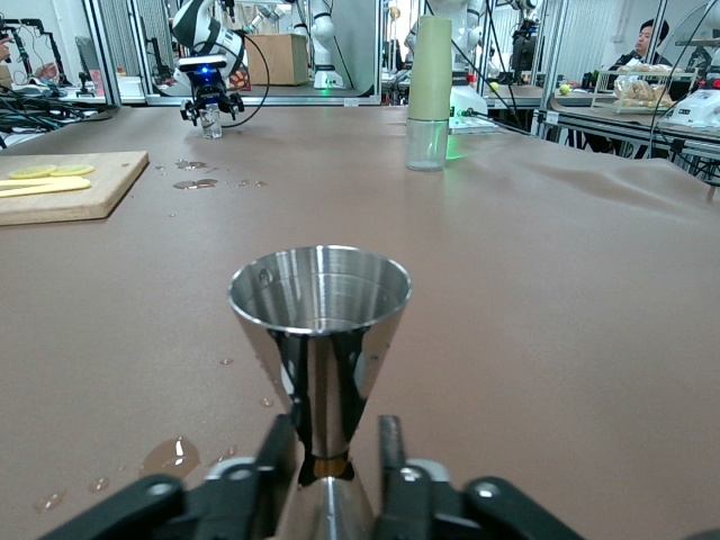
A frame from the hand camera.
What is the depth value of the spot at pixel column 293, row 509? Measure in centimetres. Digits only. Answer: 16.9
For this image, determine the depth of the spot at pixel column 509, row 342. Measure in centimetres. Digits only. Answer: 29.0
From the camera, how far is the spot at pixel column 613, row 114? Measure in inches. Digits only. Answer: 69.0
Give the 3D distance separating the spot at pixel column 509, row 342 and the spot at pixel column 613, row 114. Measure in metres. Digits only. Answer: 1.861
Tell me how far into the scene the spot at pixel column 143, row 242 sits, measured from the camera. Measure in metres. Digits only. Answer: 0.436
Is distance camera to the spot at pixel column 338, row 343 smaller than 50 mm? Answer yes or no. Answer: No
